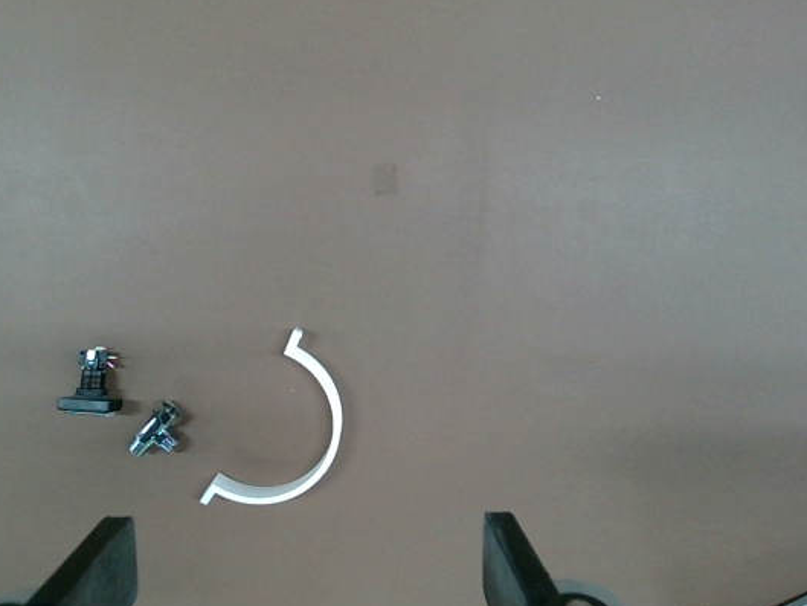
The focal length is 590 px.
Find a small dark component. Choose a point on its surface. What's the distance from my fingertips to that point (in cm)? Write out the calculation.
Where the fingertips would meet: at (312, 527), depth ≈ 16.4 cm
Small dark component: at (92, 400), depth ≈ 56.7 cm
Ahead = object depth - fingertip depth = 56.7 - 16.4 = 40.3 cm
Right of the fingertips ≈ -23.7 cm
Down from the fingertips ≈ 3.1 cm
Total distance = √(ahead² + right² + down²) = √(40.3² + (-23.7)² + 3.1²) = 46.9 cm
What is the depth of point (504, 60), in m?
0.55
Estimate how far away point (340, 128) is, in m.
0.56
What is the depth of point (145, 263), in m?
0.57
